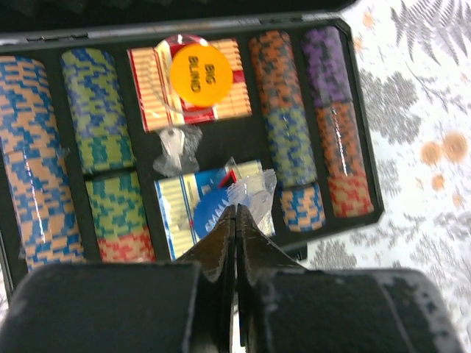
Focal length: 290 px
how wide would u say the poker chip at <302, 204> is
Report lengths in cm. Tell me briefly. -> 3.6 centimeters, roughly.
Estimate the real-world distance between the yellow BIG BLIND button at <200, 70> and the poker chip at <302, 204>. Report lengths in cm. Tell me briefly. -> 13.9 centimeters or so.
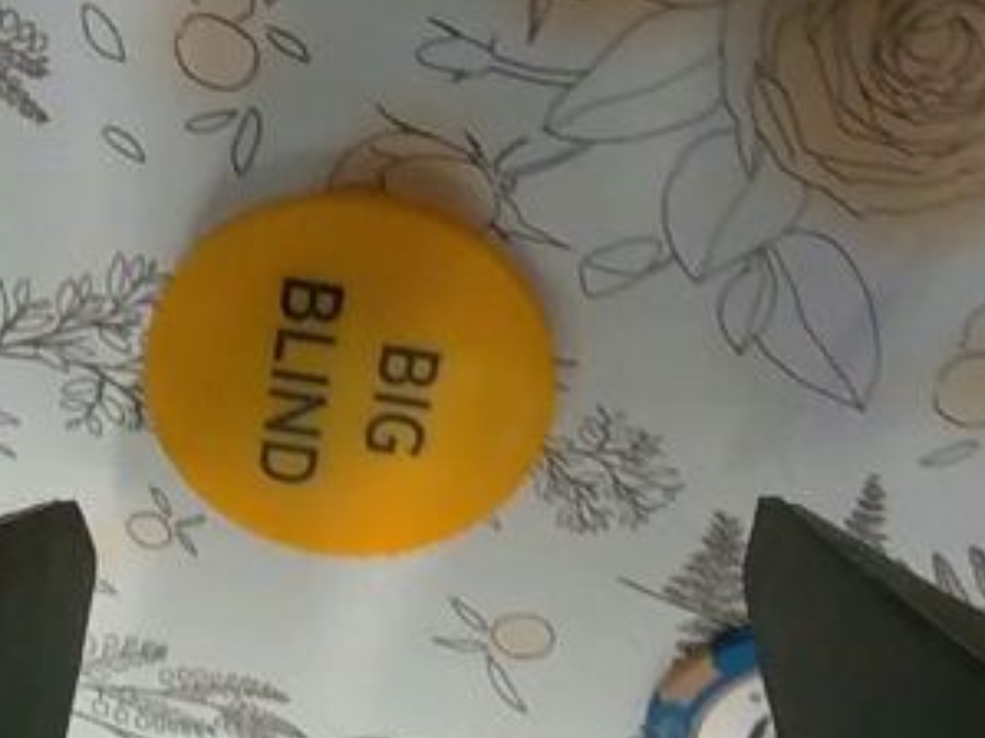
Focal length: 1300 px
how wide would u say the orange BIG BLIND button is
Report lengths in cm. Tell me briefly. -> 4.8 centimeters, roughly.
